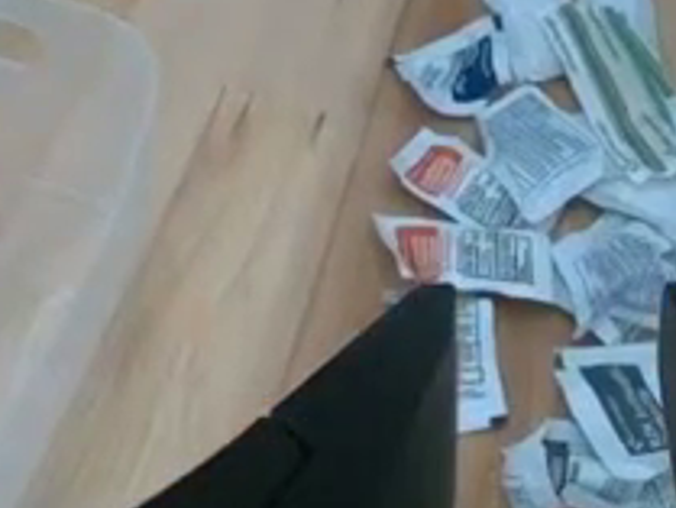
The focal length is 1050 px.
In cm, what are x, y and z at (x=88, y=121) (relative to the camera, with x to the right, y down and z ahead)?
(-8.5, -4.7, 37.4)

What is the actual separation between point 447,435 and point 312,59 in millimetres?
317

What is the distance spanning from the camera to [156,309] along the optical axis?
34.0 cm

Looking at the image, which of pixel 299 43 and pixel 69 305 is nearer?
pixel 69 305

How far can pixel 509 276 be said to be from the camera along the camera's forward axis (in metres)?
0.35

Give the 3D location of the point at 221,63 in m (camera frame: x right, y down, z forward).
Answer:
(-0.042, -0.071, 0.392)

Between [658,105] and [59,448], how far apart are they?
0.24 meters

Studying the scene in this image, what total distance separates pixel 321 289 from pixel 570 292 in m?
0.08

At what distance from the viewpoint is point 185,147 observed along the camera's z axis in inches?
14.64

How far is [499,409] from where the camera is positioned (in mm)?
327

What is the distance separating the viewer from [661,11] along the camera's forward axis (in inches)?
16.92

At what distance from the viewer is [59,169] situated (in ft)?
1.19

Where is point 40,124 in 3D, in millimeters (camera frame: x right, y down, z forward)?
(-100, -45, 371)

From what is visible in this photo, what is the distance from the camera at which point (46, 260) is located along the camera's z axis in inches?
13.58

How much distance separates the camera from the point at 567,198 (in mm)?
365

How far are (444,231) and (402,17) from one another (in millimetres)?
104

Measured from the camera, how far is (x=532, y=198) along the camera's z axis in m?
0.36

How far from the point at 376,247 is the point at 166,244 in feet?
0.23

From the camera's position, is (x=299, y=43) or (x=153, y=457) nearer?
(x=153, y=457)

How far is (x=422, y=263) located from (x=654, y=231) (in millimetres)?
84
